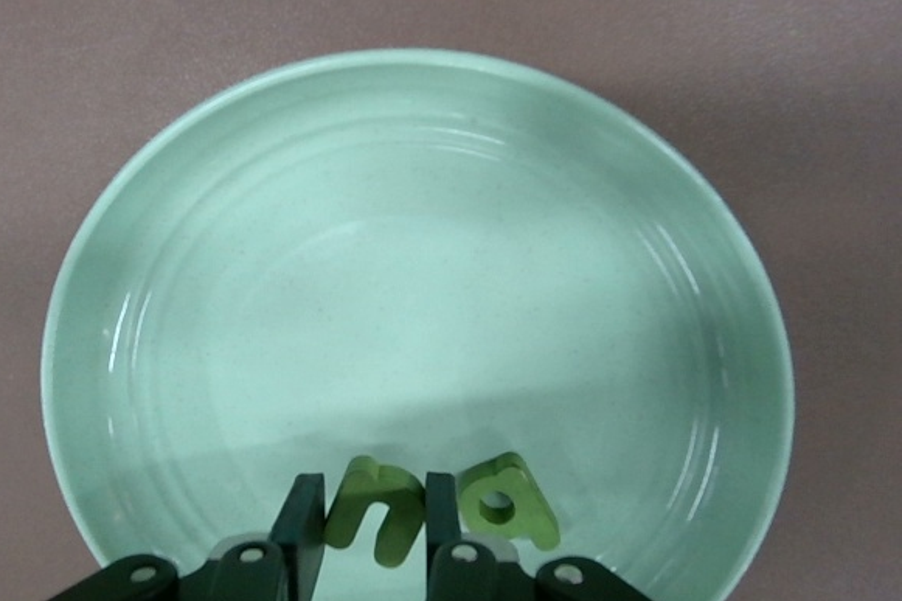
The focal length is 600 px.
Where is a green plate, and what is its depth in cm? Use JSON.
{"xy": [424, 261], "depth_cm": 16.9}
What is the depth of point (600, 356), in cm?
17.2
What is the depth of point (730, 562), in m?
0.164
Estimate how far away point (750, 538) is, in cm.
16.0
